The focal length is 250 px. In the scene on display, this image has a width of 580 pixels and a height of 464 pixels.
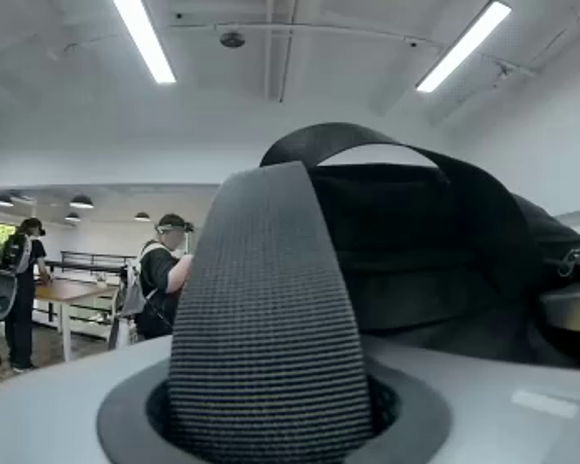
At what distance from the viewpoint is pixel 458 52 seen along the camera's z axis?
69.67 inches

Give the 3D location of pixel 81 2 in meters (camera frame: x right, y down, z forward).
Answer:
(-2.238, -2.431, 1.544)

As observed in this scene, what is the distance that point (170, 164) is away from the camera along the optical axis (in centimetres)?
322.8

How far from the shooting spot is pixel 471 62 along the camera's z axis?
2.549 meters

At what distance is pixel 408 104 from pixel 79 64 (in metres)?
5.162

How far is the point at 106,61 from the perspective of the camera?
2518mm

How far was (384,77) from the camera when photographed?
10.299 ft

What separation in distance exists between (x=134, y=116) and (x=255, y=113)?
6.120 feet

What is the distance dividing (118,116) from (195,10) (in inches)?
82.33

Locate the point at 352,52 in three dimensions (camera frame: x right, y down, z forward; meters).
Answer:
(0.828, -2.244, 2.700)

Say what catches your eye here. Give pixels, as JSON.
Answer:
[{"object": "wide grey woven strap", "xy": [275, 314]}, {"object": "black backpack", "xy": [446, 248]}]

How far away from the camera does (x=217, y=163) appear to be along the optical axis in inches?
130.84

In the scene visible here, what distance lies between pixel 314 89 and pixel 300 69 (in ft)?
1.965

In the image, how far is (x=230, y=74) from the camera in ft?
10.285

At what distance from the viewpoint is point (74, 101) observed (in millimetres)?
3006

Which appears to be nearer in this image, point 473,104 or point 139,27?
point 139,27

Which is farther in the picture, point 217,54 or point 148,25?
point 217,54
